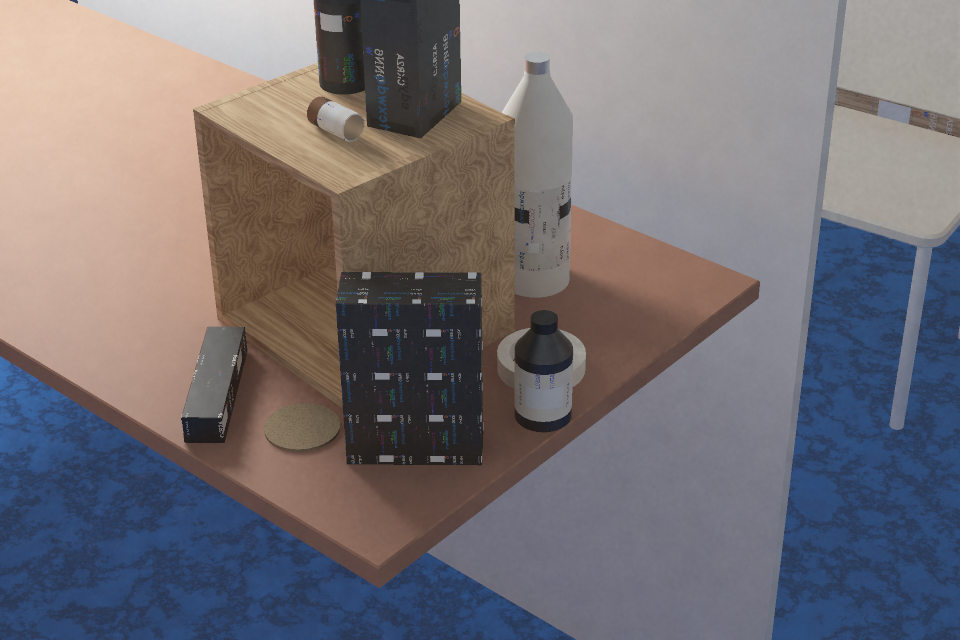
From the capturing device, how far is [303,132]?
1.89m

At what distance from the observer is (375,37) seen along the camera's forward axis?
183.2 cm

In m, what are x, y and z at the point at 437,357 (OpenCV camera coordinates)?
(-0.045, 0.039, 1.779)

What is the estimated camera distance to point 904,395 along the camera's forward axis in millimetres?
3385

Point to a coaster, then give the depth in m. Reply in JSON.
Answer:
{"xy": [302, 427], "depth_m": 1.913}

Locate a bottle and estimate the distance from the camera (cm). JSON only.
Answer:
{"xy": [543, 375], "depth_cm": 186.3}

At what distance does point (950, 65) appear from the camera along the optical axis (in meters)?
3.42

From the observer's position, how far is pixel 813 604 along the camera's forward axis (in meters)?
3.01

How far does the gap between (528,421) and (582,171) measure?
2.085ft

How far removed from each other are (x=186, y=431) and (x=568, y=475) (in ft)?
3.30

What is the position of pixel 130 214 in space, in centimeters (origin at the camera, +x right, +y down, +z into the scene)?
(-48.0, -14.5, 232.2)

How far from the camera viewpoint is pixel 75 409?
352.0 cm

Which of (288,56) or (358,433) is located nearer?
(358,433)

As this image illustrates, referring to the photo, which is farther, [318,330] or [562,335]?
[318,330]

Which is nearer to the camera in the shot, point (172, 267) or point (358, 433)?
point (358, 433)

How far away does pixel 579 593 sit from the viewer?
2.88 m

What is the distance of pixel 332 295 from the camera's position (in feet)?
6.97

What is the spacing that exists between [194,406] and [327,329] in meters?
0.23

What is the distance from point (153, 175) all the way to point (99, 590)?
3.212 feet
